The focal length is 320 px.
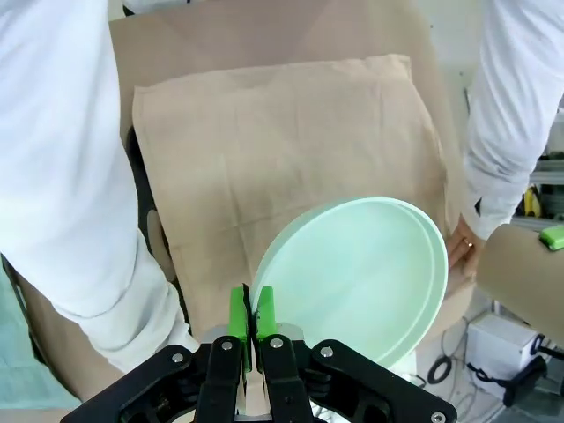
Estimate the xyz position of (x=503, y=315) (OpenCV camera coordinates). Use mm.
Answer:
(1597, 682, 1764)

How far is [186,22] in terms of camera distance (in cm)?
34.3

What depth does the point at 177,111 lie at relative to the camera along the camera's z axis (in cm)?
35.2

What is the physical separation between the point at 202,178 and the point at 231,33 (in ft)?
0.635

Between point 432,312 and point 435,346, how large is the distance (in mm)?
1977

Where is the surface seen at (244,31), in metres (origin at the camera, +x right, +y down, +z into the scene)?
(-0.040, -0.243, 0.366)

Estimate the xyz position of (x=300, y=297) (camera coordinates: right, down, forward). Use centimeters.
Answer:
(1.5, 4.5, 17.8)

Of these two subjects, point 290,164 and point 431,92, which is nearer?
point 290,164

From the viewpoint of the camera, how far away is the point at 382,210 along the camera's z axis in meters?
0.168

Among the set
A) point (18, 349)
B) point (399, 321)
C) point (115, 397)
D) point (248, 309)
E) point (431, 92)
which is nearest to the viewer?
point (115, 397)

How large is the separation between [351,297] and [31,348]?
38.8 centimetres

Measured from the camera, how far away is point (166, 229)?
35.5 cm

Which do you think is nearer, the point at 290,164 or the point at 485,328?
the point at 290,164

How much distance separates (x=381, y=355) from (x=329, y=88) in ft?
1.115

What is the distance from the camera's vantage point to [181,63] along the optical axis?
1.142 ft

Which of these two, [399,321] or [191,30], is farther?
[191,30]

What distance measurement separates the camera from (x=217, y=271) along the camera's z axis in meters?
0.379

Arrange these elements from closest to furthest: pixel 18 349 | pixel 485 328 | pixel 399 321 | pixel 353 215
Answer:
pixel 353 215 → pixel 399 321 → pixel 18 349 → pixel 485 328

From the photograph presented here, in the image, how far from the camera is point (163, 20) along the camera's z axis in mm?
334

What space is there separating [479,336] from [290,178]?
204.4 cm

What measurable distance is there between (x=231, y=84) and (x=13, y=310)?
0.404 m

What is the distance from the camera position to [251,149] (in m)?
0.379

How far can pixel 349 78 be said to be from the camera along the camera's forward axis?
0.412 metres
